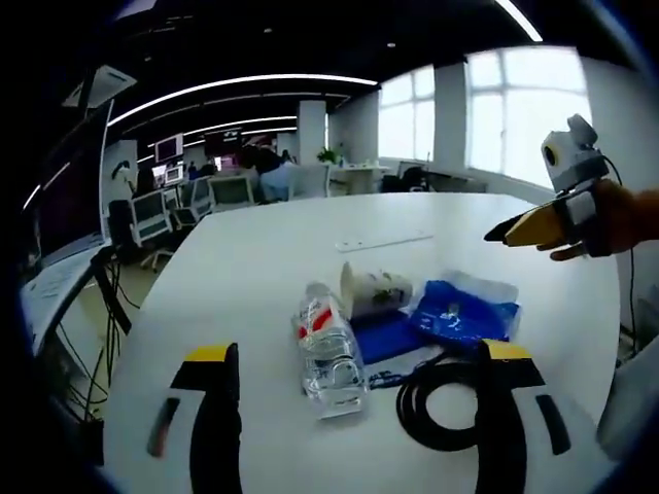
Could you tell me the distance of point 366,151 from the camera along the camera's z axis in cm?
481.3

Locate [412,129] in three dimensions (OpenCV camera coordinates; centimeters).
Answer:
(110.6, -222.2, 333.5)

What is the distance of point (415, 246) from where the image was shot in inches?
20.29

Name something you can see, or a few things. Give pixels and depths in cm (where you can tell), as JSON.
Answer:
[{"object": "blue crinkled plastic packet", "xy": [462, 309], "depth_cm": 24.3}, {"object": "large white round-edged table", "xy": [256, 269], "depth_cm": 41.7}, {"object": "coiled black cable", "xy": [444, 400]}, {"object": "red-and-white label", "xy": [317, 321], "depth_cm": 20.4}]

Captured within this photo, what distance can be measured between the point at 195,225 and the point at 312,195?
153.7 centimetres

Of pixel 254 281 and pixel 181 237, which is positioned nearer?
pixel 254 281

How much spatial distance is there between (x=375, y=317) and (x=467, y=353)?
0.126 m

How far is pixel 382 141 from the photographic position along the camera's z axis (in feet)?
13.717

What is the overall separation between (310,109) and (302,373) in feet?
19.915

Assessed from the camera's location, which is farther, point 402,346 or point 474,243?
point 474,243

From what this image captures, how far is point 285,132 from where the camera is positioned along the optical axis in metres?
5.381

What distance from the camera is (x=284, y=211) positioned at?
0.820m

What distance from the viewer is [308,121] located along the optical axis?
4.878 metres

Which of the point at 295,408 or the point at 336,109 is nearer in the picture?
the point at 295,408

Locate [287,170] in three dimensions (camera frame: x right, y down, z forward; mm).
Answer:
(-577, -769, 1855)

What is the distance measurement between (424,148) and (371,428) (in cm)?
382.3

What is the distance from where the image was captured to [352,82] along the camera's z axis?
380.9cm

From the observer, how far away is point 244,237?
0.579 meters
